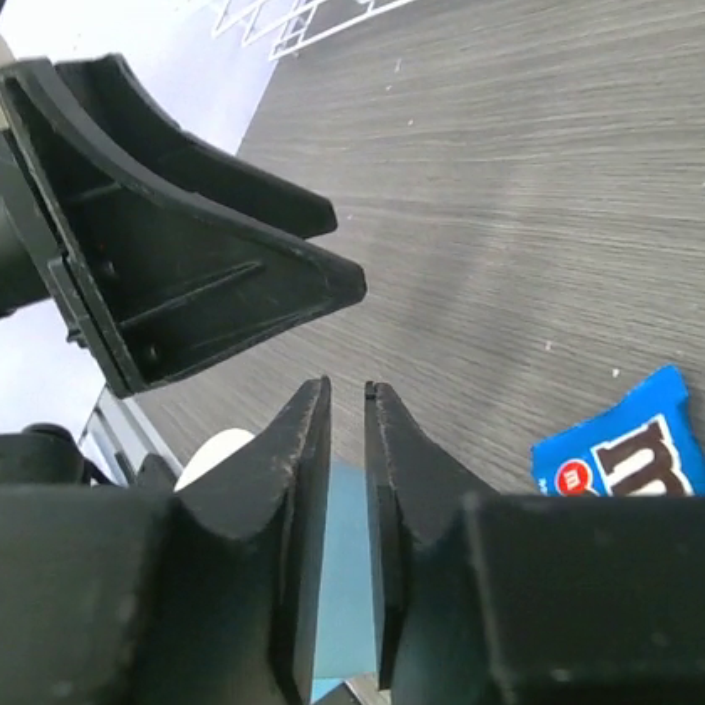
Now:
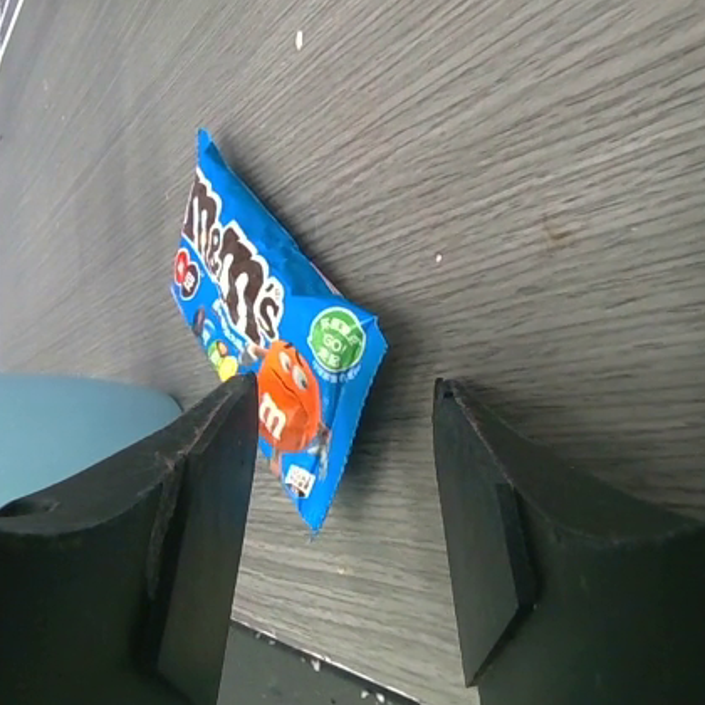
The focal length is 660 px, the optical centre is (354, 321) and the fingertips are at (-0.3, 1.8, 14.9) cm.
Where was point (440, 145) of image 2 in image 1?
out of view
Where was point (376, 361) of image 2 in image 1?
out of view
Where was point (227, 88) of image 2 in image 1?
out of view
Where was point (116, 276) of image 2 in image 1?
[420, 347]
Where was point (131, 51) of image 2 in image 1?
[560, 153]
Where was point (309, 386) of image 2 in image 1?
out of view
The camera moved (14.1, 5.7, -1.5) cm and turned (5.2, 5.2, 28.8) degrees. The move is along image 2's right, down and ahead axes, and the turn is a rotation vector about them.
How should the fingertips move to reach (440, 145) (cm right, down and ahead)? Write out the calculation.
Match in image 1: out of view, so can't triangulate
Estimated depth ≈ 15.6 cm
Right of the camera = (x - centre x) · depth / focal length = (440 - 354) · 15.6 / 660 = 2.0 cm
Down from the camera = (y - centre y) · depth / focal length = (145 - 321) · 15.6 / 660 = -4.2 cm
Offset = (right, down, depth) - fingertips = (2.0, -4.2, 15.6) - (-0.3, 1.8, 14.9) = (2.3, -6.0, 0.7) cm
Between the fingers? no
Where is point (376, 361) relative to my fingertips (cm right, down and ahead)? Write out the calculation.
Match in image 1: out of view, so can't triangulate
Estimated depth ≈ 16.2 cm
Right of the camera = (x - centre x) · depth / focal length = (376 - 354) · 16.2 / 660 = 0.5 cm
Down from the camera = (y - centre y) · depth / focal length = (361 - 321) · 16.2 / 660 = 1.0 cm
Offset = (right, down, depth) - fingertips = (0.5, 1.0, 16.2) - (-0.3, 1.8, 14.9) = (0.8, -0.8, 1.3) cm
Between the fingers? maybe
